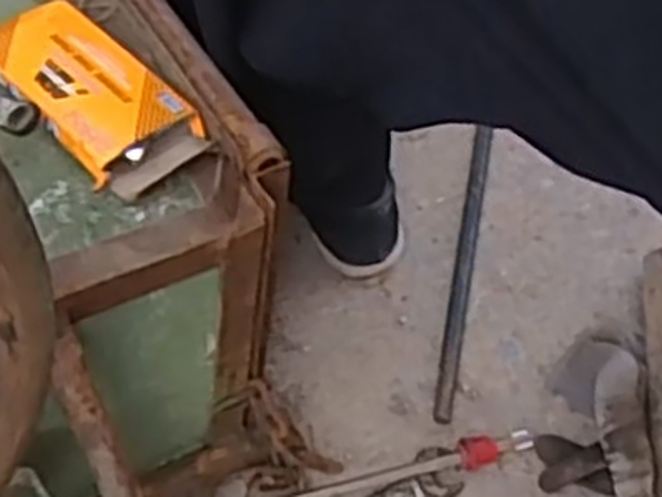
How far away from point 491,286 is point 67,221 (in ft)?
1.362

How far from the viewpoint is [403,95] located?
612mm

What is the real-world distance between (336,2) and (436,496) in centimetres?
40.7

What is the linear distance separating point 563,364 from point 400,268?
16.7cm

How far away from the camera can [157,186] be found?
0.632 metres

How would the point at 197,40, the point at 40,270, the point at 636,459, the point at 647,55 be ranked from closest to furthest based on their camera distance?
the point at 40,270 → the point at 647,55 → the point at 197,40 → the point at 636,459

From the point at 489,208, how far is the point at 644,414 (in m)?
0.249

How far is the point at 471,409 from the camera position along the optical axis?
33.23 inches

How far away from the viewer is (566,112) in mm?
502

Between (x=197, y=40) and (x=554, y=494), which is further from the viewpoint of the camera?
(x=554, y=494)

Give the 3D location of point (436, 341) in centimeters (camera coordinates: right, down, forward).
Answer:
(9.0, 7.9, 87.8)

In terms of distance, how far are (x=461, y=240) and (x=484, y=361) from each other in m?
0.122

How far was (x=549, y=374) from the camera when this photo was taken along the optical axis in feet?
2.807

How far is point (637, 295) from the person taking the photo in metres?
0.893

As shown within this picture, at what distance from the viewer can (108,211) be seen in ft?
2.040

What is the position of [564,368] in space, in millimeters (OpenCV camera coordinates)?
(193, 99, 846)

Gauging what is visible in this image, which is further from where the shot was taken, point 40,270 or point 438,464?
point 438,464

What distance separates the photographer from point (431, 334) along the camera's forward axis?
2.893 ft

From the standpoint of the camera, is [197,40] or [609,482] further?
[609,482]

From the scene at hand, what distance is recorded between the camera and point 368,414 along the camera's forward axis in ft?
2.792

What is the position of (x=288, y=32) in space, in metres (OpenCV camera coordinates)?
(-0.025, -0.131, 0.627)

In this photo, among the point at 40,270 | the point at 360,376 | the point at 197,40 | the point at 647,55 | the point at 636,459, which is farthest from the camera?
the point at 360,376

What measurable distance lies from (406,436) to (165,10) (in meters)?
0.380
